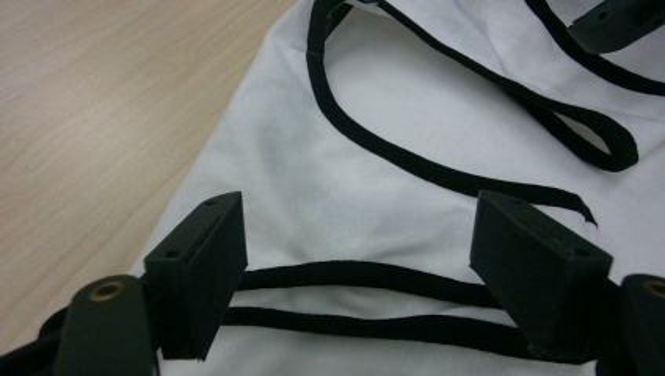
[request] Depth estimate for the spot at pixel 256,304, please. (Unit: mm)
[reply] 127 mm
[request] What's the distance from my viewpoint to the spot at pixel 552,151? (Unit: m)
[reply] 0.149 m
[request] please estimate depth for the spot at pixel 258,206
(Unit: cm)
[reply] 14.8 cm
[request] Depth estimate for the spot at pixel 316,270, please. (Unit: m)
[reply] 0.124 m
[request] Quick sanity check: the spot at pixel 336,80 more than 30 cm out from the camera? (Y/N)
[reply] N
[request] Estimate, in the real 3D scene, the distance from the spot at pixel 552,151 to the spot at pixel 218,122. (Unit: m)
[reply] 0.150 m
